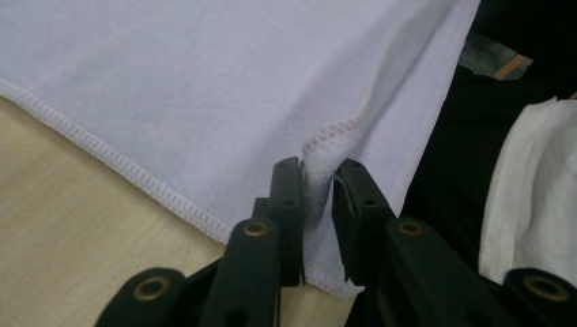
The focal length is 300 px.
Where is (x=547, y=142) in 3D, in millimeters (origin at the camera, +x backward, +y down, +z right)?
(-232, -16, 207)

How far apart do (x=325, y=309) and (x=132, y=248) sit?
0.08 metres

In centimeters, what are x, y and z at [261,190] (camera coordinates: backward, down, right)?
(-12.5, 1.1, -1.1)

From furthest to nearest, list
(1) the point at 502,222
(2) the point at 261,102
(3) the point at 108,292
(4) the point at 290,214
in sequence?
(1) the point at 502,222, (2) the point at 261,102, (3) the point at 108,292, (4) the point at 290,214

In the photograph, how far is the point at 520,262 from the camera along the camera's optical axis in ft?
0.61

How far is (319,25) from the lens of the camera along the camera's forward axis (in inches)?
7.42

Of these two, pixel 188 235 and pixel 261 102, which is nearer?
pixel 188 235

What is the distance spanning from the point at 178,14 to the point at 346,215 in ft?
0.50

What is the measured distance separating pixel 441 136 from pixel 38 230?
0.28 m

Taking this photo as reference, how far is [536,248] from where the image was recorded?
18.2 centimetres

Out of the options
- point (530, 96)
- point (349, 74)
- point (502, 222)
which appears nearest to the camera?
point (349, 74)

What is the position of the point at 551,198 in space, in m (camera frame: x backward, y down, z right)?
(-0.191, 0.023, 0.173)

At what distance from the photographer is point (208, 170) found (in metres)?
0.12

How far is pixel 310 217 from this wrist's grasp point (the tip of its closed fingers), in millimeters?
14

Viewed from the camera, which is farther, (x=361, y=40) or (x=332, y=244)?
(x=361, y=40)

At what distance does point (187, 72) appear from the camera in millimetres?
147

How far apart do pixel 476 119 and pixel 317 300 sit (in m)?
0.25

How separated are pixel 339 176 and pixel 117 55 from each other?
127 millimetres

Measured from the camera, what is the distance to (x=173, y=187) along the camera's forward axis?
0.12 m

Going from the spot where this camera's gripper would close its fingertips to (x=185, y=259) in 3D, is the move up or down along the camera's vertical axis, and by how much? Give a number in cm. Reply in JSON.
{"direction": "down", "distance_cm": 3.3}

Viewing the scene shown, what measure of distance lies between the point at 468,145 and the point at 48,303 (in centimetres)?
29.0

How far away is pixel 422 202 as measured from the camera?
231 millimetres

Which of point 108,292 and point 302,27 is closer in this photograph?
point 108,292

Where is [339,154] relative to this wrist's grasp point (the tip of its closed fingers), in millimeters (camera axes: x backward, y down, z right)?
(-3, -10, 10)

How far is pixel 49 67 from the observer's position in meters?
0.13

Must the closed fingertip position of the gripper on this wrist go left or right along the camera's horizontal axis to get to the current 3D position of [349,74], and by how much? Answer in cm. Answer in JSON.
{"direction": "right", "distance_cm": 2.5}

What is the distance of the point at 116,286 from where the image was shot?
11.1 centimetres
